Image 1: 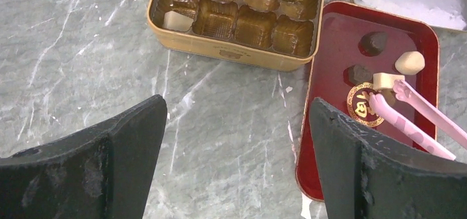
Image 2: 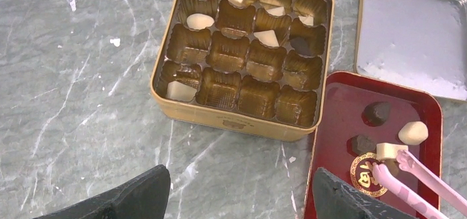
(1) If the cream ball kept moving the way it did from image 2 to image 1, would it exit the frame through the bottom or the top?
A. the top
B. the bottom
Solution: A
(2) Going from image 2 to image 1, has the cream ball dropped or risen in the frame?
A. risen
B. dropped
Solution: A
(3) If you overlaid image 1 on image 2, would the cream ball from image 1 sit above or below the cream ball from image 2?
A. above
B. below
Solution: A
